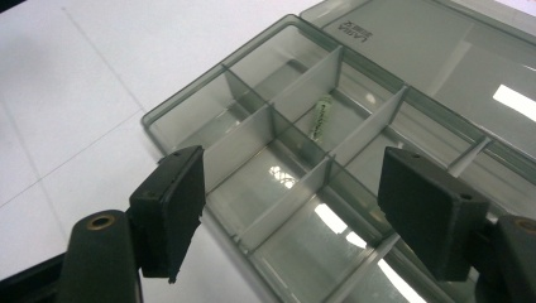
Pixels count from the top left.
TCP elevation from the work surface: 0.070 m
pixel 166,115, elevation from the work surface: 0.035 m
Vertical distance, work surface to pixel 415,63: 0.000 m
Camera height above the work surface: 0.173 m
